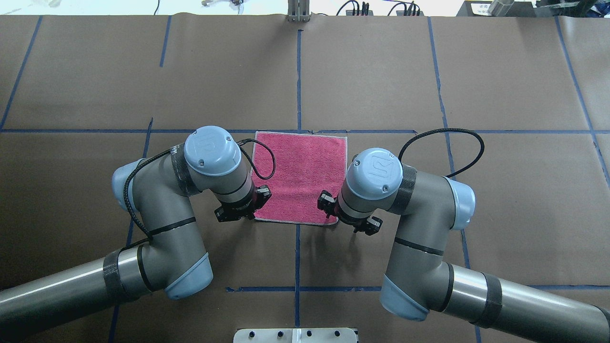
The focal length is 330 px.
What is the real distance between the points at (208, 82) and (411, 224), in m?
0.710
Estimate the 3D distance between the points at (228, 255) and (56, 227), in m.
0.420
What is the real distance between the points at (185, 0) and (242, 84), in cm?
51.1
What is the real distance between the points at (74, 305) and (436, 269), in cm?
51.9
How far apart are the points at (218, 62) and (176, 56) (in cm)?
12.7
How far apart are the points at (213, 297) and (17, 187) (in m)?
0.571
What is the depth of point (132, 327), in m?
0.726
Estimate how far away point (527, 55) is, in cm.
98.7
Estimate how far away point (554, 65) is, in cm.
98.0
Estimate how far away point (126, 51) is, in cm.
98.3
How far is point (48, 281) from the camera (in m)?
0.473
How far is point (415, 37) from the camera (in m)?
1.016
